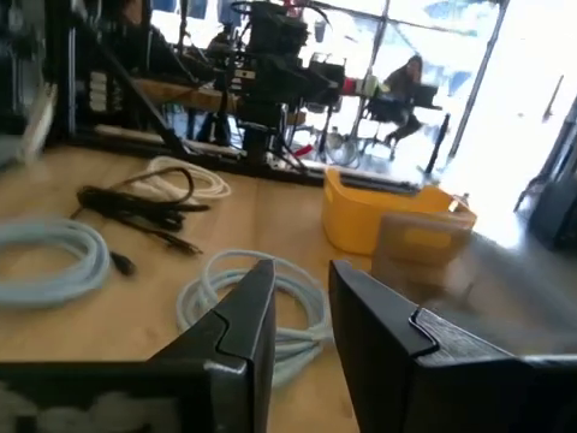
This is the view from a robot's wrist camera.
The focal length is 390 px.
The distance from the camera to the surface at column 499, row 65 is 389.5 cm.
The distance from the camera to the surface at column 280, row 415 is 26.9 cm.
The distance from the camera to the surface at column 237, row 160 is 76.4 cm.
The distance from the camera to the surface at column 166, row 173 is 67.3 cm.
The distance from the camera to the surface at column 535, row 147 is 399.5 cm.
The distance from the camera to the surface at column 78, row 78 is 69.7 cm.
